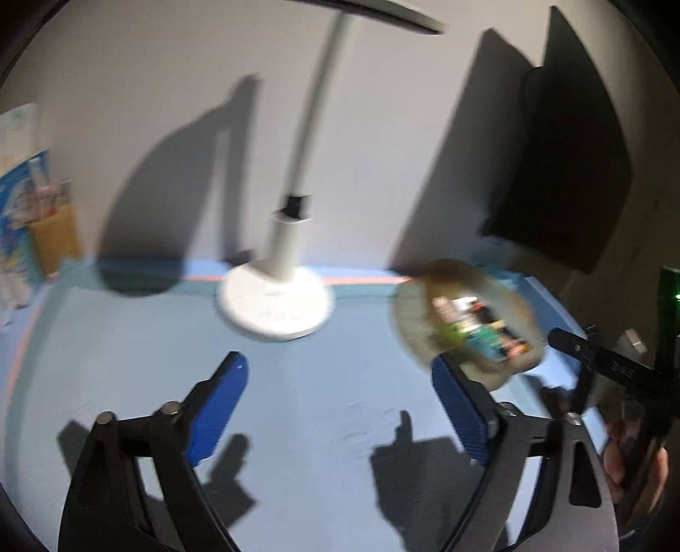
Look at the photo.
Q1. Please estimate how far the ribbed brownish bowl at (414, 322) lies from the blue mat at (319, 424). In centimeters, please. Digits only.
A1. 24.0

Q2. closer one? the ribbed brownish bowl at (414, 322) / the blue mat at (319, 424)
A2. blue mat

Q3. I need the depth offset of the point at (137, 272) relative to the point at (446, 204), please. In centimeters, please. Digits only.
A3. -15.3

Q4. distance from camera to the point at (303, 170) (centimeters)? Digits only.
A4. 29.4

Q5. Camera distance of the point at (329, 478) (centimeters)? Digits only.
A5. 19.5

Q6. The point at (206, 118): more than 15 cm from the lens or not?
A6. yes

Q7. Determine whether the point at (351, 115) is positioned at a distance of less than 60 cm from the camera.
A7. yes

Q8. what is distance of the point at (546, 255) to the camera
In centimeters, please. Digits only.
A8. 50.8

